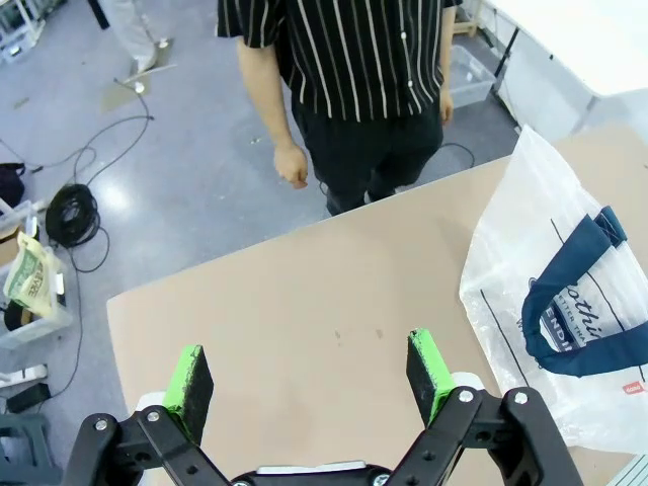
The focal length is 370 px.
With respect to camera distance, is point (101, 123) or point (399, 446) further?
point (101, 123)

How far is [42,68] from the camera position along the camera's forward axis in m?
2.446

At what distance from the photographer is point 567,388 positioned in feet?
1.269

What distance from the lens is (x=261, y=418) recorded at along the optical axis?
1.440 ft

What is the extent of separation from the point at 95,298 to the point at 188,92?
132.6cm

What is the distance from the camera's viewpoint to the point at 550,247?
0.351m

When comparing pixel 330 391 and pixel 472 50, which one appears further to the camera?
pixel 472 50

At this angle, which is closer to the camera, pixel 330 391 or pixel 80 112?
pixel 330 391

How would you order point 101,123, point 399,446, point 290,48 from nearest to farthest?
point 399,446 → point 290,48 → point 101,123

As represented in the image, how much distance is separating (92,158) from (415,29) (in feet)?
6.712

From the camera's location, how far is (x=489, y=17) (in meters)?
2.085

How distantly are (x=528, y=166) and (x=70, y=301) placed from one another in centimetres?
187.8

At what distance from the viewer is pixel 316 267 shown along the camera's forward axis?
52.6 cm

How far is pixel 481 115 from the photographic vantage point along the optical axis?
1816 millimetres

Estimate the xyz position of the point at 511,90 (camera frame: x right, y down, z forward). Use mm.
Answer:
(1008, -842, 1662)

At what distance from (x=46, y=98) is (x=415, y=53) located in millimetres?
3067

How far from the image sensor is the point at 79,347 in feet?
4.549

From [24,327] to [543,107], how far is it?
270.4 cm

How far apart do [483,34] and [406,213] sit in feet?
8.166

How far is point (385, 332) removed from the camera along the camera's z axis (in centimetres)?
48.3

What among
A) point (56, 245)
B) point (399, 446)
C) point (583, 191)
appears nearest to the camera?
point (583, 191)

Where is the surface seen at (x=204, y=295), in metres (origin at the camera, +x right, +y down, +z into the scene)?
(-0.174, 0.069, 0.513)

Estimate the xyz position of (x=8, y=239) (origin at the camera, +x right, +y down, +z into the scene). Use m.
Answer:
(-1.716, -0.047, 1.471)
